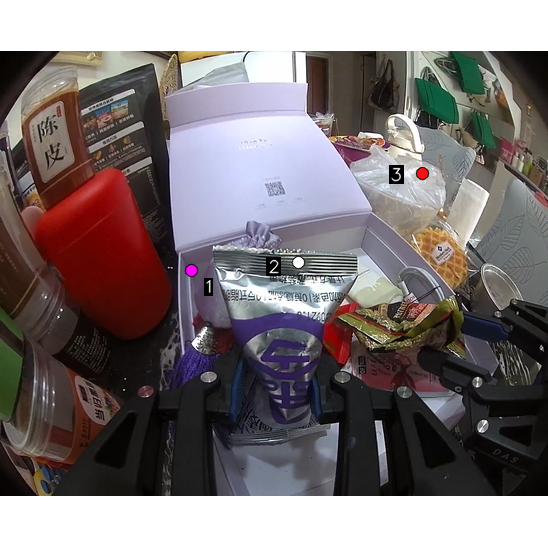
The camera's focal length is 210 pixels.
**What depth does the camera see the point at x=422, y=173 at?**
21.0 centimeters

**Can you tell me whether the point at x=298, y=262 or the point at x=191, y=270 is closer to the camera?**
the point at x=298, y=262

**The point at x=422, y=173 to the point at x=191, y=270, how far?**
32.3 centimeters

